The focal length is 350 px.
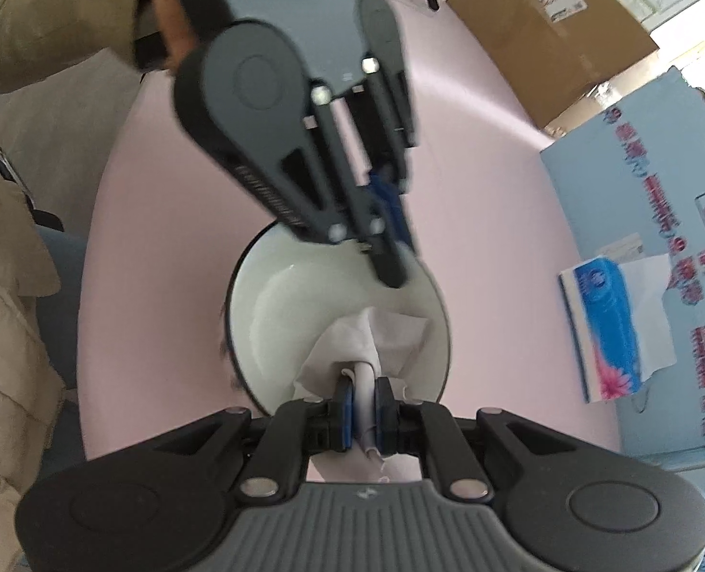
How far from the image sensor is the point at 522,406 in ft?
0.856

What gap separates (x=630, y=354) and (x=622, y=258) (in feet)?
0.496

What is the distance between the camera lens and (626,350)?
0.915 ft

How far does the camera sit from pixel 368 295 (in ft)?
0.574

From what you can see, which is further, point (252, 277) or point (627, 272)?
point (627, 272)

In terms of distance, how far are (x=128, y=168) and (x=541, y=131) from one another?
598mm

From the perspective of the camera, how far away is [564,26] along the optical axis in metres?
0.395

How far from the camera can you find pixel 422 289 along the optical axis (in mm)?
175

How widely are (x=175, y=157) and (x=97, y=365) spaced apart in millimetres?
125

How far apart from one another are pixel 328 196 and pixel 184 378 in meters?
0.108

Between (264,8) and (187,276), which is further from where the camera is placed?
(187,276)

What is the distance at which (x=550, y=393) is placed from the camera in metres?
0.288

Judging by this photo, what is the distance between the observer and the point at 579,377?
0.324 m

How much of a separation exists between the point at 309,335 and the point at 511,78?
0.614 m

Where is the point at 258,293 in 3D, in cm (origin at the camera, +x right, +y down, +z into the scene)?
(-3.9, 0.3, 14.7)

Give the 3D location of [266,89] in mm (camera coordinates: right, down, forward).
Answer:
(-26, -59, 94)

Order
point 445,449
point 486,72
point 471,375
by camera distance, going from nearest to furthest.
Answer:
point 445,449, point 471,375, point 486,72

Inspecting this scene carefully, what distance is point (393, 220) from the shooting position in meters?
0.170

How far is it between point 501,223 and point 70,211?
105.1 cm

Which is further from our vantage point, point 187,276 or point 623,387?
point 623,387

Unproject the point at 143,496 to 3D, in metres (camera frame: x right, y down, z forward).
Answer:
(-0.035, 0.035, 0.044)

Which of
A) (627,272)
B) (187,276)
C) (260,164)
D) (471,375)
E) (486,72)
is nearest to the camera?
(260,164)

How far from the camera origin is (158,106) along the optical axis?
0.618 ft
